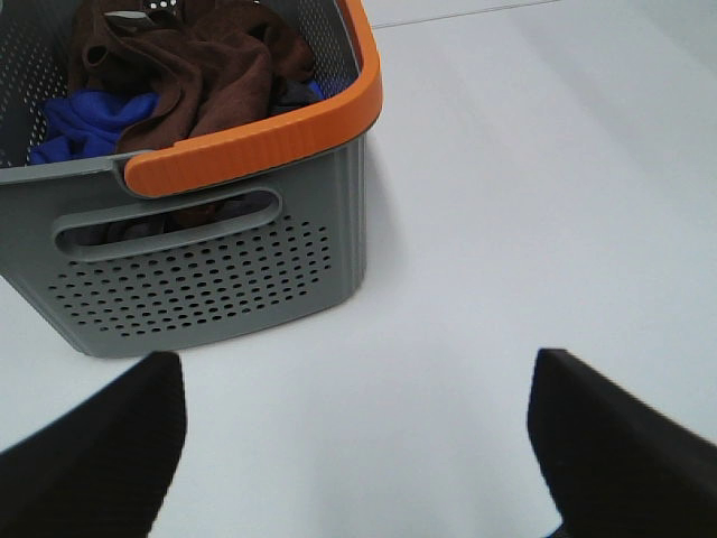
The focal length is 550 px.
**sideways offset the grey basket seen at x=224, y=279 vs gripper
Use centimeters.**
left: 8.1

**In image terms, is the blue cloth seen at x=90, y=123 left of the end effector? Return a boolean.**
true

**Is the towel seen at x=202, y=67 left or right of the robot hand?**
left

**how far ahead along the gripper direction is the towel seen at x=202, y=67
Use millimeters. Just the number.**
398

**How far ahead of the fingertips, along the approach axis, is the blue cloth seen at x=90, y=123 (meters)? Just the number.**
0.357

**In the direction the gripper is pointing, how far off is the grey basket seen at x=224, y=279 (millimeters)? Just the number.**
222

